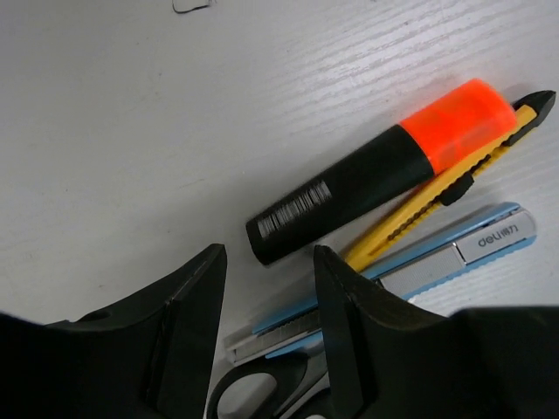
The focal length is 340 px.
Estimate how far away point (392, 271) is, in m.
0.142
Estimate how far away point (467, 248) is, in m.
0.134
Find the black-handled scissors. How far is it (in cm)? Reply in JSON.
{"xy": [300, 396], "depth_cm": 16.4}
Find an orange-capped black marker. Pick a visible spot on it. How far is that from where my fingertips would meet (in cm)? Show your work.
Where the fingertips would meet: pixel (268, 251), depth ≈ 14.9 cm
Orange-capped black marker: pixel (431, 140), depth ≈ 12.2 cm
Ahead = object depth - fingertip depth = 12.2 - 14.9 = -2.7 cm
Right of the fingertips ≈ 6.0 cm
Down from the fingertips ≈ -4.3 cm
Total distance = √(ahead² + right² + down²) = √((-2.7)² + 6.0² + (-4.3)²) = 7.9 cm
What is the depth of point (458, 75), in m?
0.134
